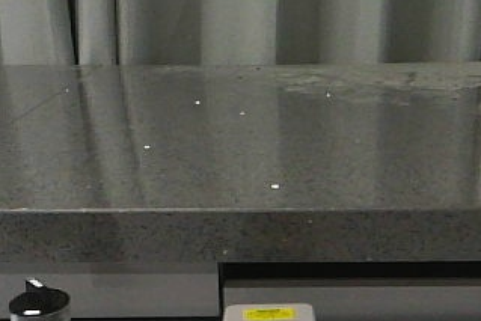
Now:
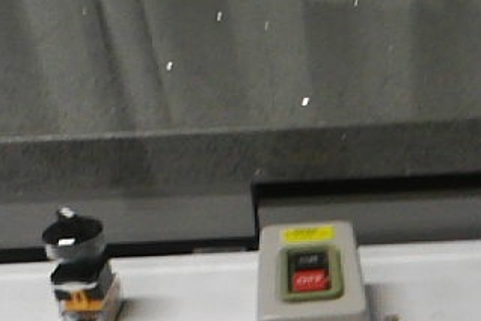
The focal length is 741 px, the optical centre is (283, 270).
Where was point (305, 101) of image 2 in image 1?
[274, 187]
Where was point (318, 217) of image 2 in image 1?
[282, 298]
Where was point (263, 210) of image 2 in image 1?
[228, 289]
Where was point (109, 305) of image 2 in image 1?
out of view
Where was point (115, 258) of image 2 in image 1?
out of view
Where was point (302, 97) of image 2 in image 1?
[272, 182]
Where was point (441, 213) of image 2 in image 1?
[400, 299]
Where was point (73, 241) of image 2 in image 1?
[38, 312]
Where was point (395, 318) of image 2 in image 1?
out of view
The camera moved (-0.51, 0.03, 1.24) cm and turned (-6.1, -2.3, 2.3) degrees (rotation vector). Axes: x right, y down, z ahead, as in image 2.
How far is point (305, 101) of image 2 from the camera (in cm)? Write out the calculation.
Match in image 1: (274, 187)
Lens distortion: small
With the camera's turn undone = (274, 187) rotated by (6.1, 2.3, -2.3) degrees = (299, 106)
Shift in x = 299 - 305 = -6 px, too small to triangulate
Depth: about 53.3 cm
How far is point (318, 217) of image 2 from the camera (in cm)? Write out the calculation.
Match in image 1: (282, 298)
Lens distortion: small
With the camera's turn undone = (282, 298) rotated by (6.1, 2.3, -2.3) degrees = (311, 218)
Shift in x = 311 - 318 = -7 px, too small to triangulate
Depth: about 53.9 cm
